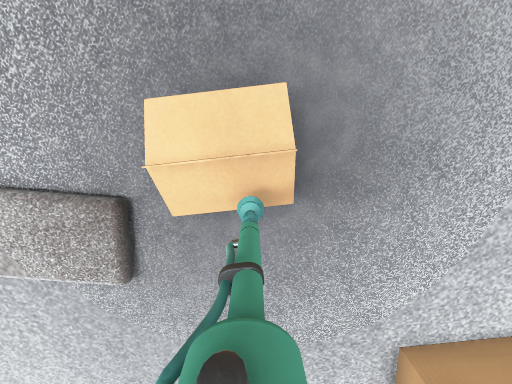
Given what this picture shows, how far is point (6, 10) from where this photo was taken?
25.7 cm

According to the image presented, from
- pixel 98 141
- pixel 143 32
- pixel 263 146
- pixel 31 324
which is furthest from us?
pixel 31 324

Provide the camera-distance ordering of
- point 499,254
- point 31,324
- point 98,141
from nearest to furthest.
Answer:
1. point 98,141
2. point 499,254
3. point 31,324

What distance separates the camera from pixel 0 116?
0.961ft

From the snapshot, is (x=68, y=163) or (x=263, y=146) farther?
(x=68, y=163)

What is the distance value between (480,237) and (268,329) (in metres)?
0.51

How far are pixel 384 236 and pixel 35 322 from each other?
73.6 centimetres

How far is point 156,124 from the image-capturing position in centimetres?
23.1

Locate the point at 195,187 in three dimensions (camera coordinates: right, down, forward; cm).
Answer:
(-7.9, -0.6, 24.8)

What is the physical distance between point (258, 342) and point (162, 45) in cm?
35.6

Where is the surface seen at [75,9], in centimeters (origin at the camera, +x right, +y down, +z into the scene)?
(-24.4, -24.7, 25.8)

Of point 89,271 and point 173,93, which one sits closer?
point 173,93

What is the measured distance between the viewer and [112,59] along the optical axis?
0.27 m

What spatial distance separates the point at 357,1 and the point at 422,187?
302 mm

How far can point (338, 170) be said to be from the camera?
0.32 metres

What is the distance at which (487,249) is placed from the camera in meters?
0.37

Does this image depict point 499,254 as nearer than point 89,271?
No

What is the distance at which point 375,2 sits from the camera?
0.26 metres

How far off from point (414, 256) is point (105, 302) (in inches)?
24.61

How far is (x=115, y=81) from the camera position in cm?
28.2

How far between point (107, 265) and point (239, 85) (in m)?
0.37

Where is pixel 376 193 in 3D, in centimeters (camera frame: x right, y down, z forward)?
(21.1, 0.3, 33.3)

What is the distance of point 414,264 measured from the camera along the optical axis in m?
0.37
